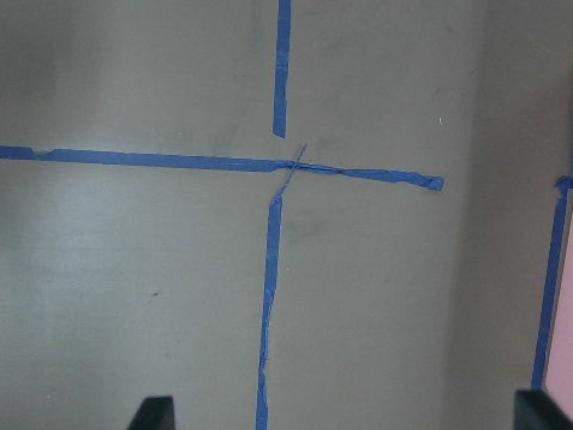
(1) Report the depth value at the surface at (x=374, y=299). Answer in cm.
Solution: 46.2 centimetres
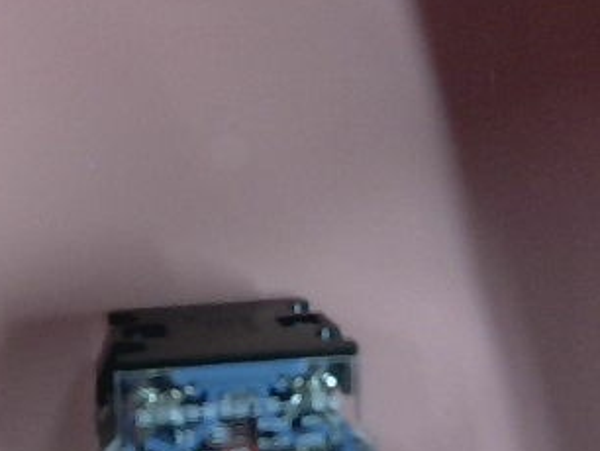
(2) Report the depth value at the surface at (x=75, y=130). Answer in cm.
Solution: 13.3 centimetres
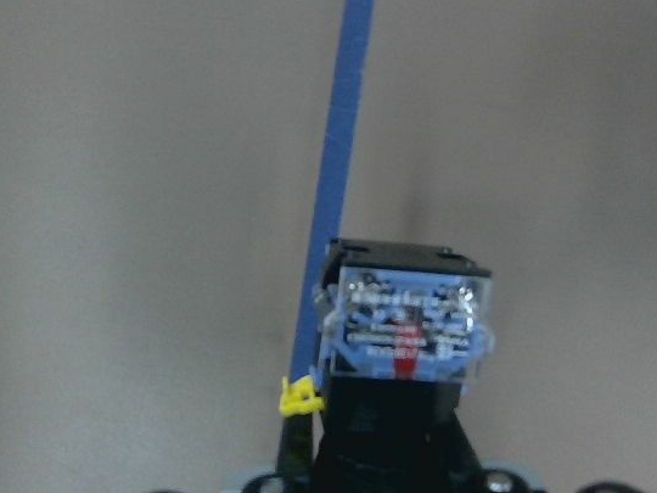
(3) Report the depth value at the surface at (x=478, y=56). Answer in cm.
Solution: 18.3 centimetres
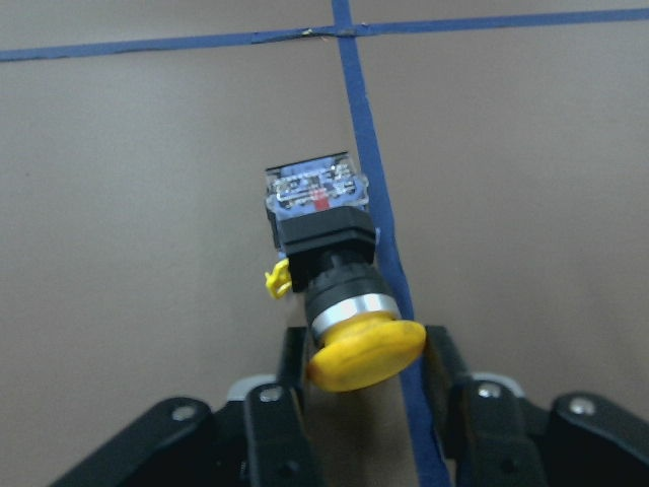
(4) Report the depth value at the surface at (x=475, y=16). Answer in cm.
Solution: 26.7 centimetres
